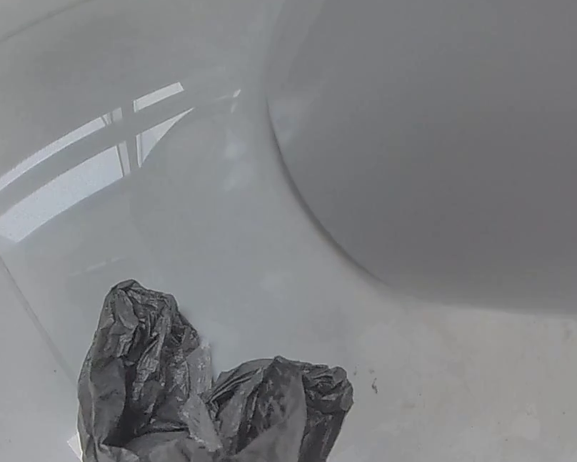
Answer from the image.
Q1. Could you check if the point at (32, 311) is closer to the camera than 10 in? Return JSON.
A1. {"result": true}

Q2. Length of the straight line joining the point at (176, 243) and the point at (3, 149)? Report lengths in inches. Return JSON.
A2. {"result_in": 3.1}

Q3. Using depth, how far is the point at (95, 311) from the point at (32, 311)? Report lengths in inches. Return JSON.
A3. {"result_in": 1.0}

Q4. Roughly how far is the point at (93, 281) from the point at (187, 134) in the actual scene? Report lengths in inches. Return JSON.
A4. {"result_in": 2.7}

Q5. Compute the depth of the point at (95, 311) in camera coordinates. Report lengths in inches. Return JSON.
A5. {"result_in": 4.9}

